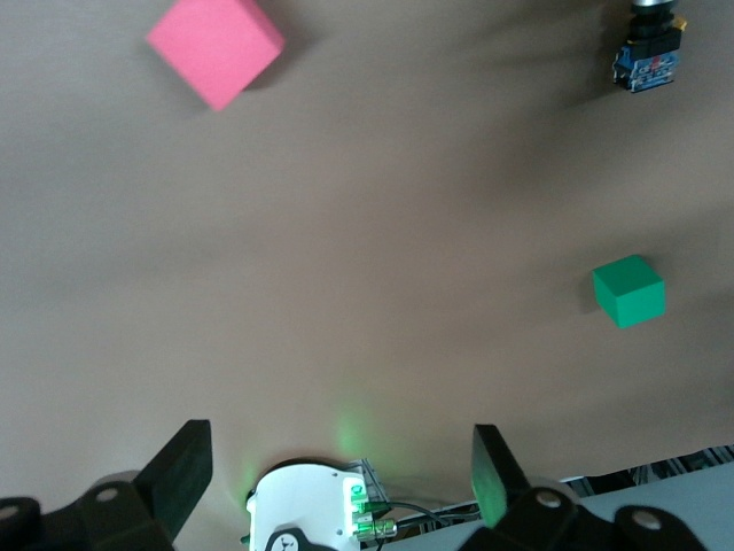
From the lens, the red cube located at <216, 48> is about 283 mm away.
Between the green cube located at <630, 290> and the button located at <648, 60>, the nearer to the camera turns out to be the button.
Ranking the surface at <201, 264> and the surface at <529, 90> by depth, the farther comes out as the surface at <201, 264>.
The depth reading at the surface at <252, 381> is 546 mm.
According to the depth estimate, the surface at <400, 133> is 384 mm from the camera.
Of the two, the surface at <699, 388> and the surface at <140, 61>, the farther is the surface at <699, 388>.
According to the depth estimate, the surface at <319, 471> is 641 mm from the camera.
